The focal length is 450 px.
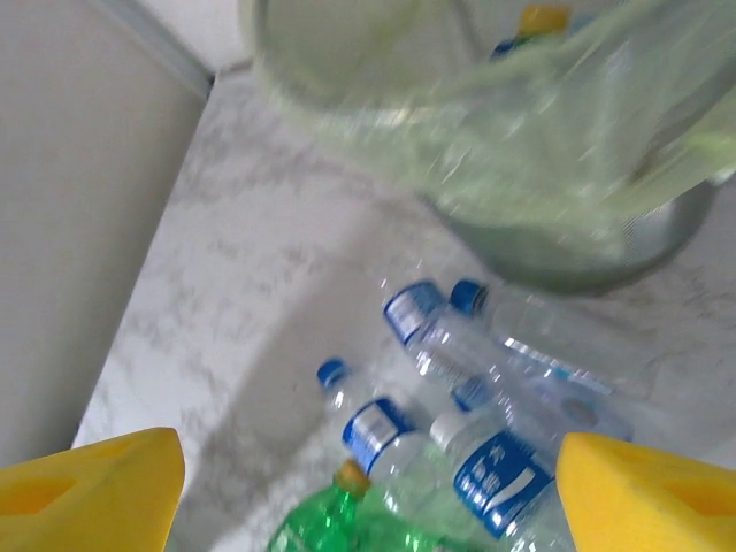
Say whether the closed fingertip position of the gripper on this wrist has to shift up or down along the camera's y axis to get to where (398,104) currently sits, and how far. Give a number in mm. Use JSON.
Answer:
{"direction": "up", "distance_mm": 99}

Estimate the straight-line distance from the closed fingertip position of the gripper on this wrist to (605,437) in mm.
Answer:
46

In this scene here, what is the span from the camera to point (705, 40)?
12.1 cm

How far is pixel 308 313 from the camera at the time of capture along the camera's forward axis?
517 millimetres

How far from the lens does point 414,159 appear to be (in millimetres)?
176

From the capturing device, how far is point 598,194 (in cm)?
15.4

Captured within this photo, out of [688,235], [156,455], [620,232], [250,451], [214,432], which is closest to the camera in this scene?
[156,455]

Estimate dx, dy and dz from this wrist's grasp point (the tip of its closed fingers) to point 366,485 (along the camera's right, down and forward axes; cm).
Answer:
(-0.2, 13.7, 28.5)

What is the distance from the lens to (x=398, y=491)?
1.173 ft

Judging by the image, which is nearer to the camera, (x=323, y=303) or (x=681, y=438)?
(x=681, y=438)

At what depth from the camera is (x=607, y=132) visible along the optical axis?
0.132 metres

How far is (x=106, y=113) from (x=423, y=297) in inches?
25.77

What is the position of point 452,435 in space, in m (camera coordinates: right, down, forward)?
(0.065, 0.120, 0.348)

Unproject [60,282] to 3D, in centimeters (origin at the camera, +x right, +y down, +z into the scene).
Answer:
(-47.0, 0.4, 68.5)

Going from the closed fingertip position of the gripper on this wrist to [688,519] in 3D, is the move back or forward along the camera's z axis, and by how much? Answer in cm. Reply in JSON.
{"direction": "back", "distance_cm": 3.4}

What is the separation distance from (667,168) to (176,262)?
0.636 meters

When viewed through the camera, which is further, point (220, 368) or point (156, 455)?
point (220, 368)

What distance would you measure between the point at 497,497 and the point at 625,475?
0.260 metres

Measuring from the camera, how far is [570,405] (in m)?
0.330

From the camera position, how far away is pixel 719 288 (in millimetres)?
334

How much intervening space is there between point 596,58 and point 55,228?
30.32 inches

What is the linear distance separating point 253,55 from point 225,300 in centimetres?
41.0

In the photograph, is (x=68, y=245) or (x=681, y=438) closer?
(x=681, y=438)

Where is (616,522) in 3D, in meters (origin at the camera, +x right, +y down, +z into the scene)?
(0.040, 0.039, 0.073)

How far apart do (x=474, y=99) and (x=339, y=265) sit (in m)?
0.383

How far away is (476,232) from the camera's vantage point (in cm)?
29.8

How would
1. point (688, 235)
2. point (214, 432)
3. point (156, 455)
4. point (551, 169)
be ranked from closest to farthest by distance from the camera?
point (156, 455), point (551, 169), point (688, 235), point (214, 432)
